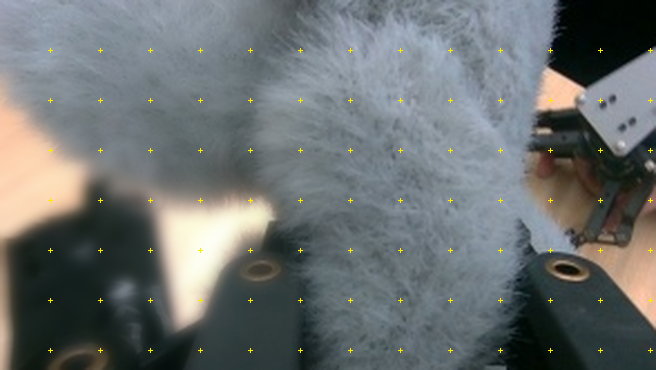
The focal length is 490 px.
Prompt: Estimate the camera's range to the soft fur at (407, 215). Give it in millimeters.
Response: 74 millimeters

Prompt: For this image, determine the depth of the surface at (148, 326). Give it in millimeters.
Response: 320 millimeters

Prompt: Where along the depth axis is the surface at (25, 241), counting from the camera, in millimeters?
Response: 337 millimeters

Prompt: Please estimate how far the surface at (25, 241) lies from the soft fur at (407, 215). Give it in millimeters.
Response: 343 millimeters

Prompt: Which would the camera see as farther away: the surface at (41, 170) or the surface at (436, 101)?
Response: The surface at (41, 170)

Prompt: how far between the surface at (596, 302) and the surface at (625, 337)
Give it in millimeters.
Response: 8 millimeters

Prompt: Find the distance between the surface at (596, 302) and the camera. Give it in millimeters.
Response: 66 millimeters

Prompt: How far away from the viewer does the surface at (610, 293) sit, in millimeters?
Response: 68 millimeters

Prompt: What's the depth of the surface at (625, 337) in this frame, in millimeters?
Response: 58 millimeters

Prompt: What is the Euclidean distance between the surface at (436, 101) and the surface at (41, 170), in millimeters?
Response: 393 millimeters

